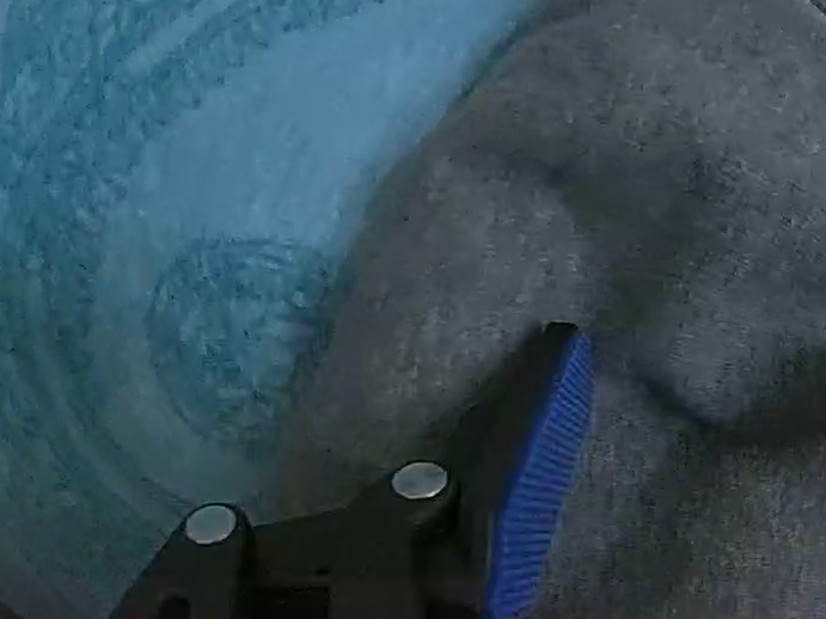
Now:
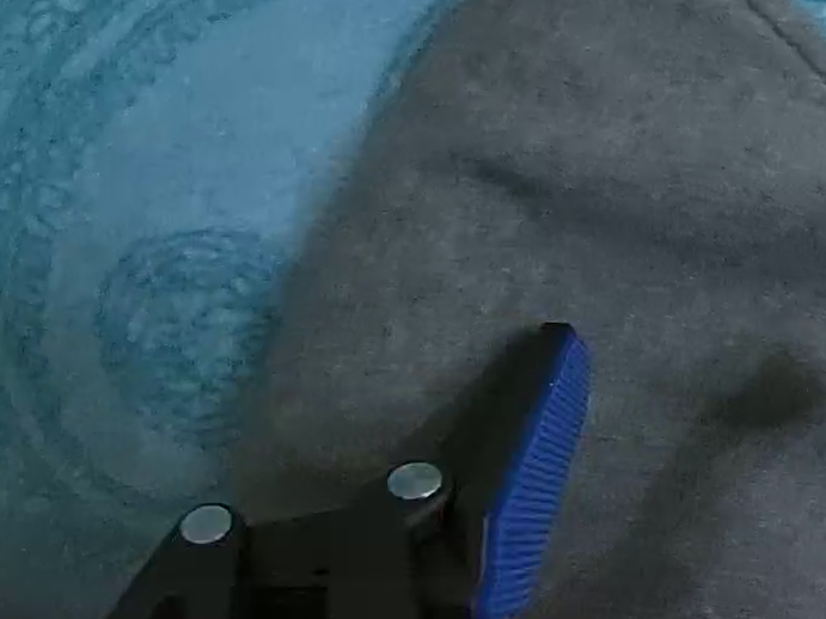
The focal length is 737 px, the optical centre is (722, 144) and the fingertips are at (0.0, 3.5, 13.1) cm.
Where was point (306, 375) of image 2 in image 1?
[345, 375]
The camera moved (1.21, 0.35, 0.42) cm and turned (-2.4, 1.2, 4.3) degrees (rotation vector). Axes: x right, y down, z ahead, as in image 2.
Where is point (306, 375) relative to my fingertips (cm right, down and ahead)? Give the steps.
In image 1: (345, 375)
Lens distortion: too large to triangulate
Depth by eye ≈ 12.2 cm
Right of the camera ≈ -8.1 cm
Down from the camera ≈ 4.5 cm
Offset = (right, down, depth) - fingertips = (-8.1, 4.5, 12.2) - (0.0, 3.5, 13.1) = (-8.1, 1.0, -0.9) cm
If I closed now, would that point be between the fingertips? no
